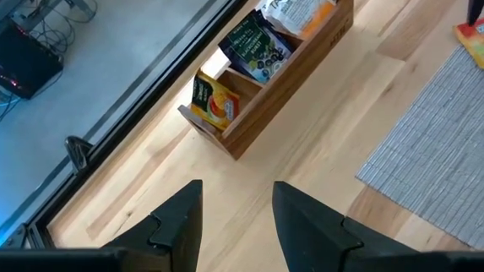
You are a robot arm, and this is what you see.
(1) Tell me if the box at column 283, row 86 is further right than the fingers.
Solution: yes
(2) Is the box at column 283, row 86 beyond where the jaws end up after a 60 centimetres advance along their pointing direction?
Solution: no
